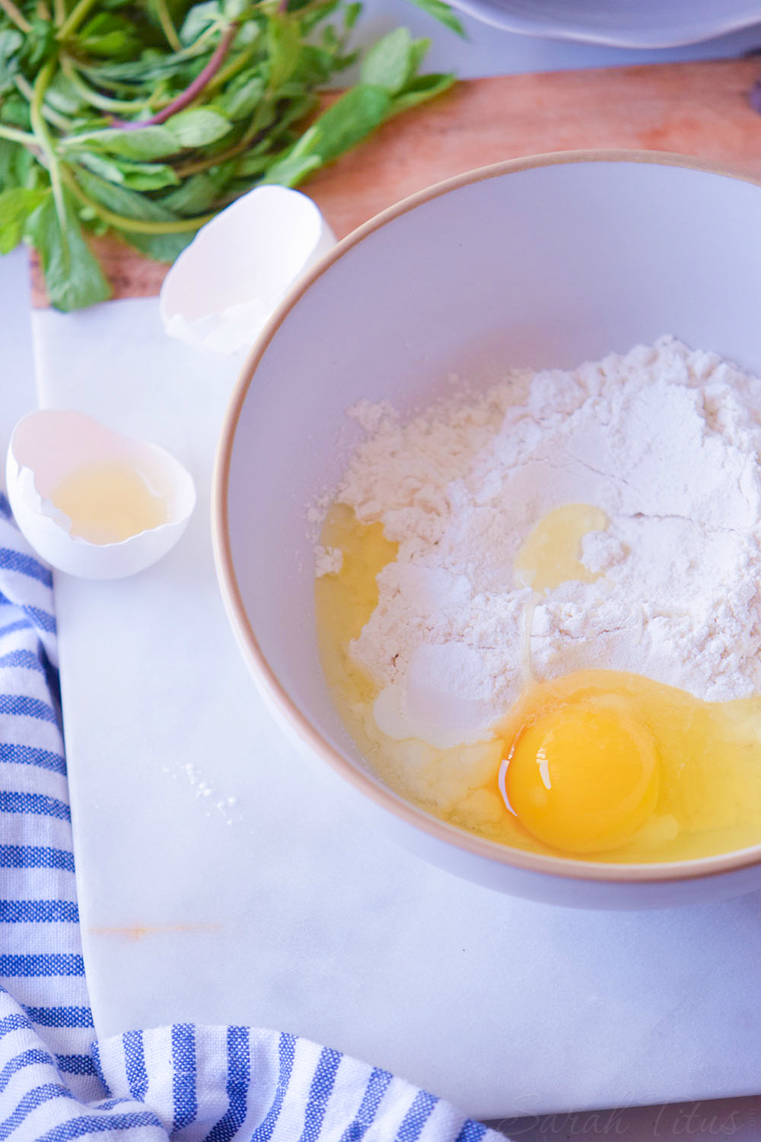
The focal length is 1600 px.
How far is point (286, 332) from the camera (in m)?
0.386
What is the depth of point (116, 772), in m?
0.396
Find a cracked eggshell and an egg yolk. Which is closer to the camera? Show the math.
Cracked eggshell: at (63, 458), depth ≈ 41.5 cm
Egg yolk: at (583, 776), depth ≈ 37.2 cm
Depths: 37.2 < 41.5
Answer: egg yolk
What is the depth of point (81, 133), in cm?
44.8
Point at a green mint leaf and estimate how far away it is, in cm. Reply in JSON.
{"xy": [65, 257], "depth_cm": 44.1}
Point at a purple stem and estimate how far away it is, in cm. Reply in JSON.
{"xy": [187, 90], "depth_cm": 44.1}
